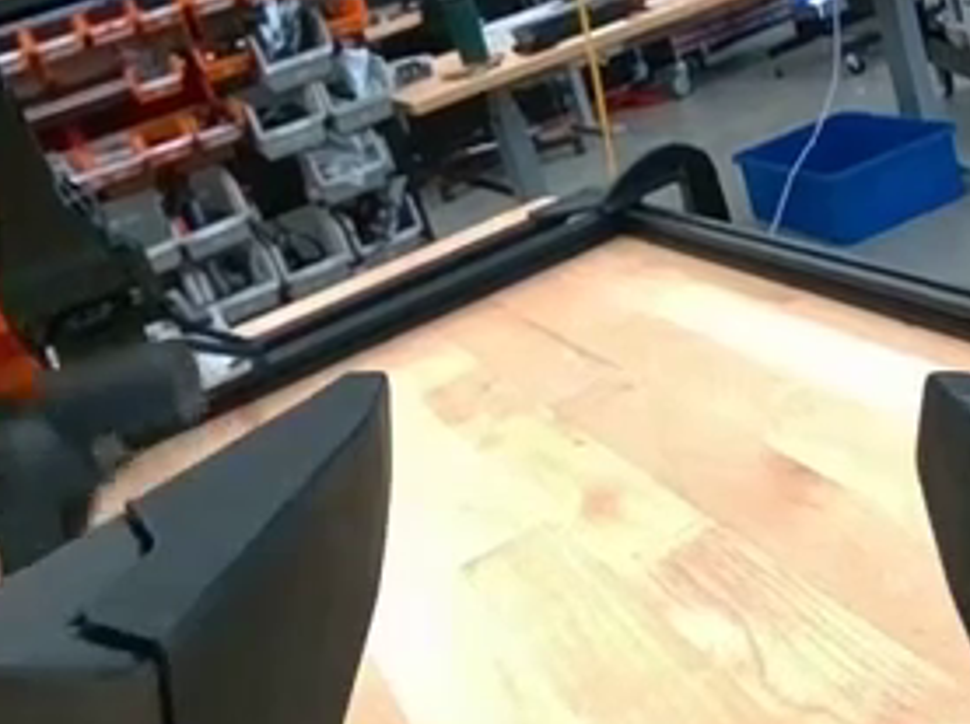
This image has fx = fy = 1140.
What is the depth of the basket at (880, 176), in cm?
289.1
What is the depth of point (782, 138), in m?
3.20
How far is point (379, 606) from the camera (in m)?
0.46
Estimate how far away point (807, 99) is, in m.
3.82
